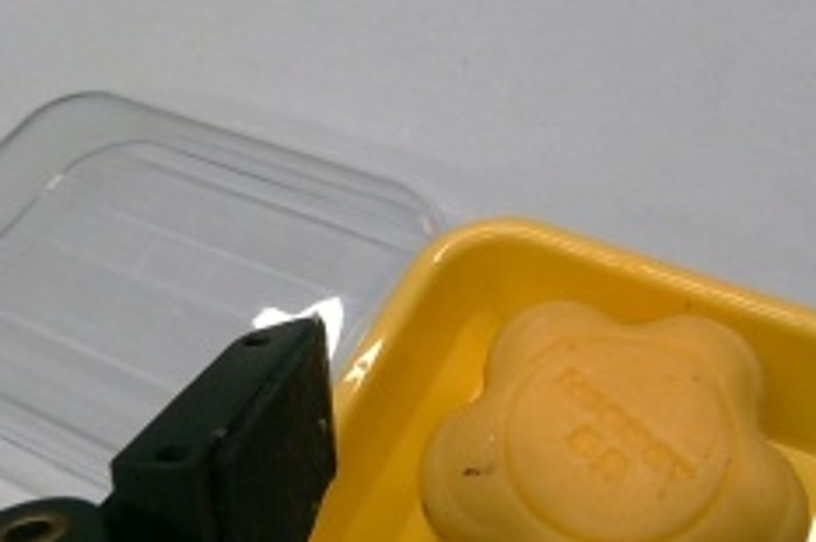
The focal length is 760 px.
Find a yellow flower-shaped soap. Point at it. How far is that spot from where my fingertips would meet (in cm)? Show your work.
Where the fingertips would meet: pixel (580, 383), depth ~ 11.2 cm
Yellow flower-shaped soap: pixel (611, 487), depth ~ 11.9 cm
Ahead = object depth - fingertip depth = 11.9 - 11.2 = 0.7 cm
Right of the fingertips ~ 0.5 cm
Down from the fingertips ~ 1.7 cm
Distance = sqrt(ahead**2 + right**2 + down**2) = sqrt(0.7**2 + 0.5**2 + 1.7**2) = 1.9 cm
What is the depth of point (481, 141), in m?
0.225
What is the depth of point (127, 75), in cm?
24.9
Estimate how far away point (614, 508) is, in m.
0.117
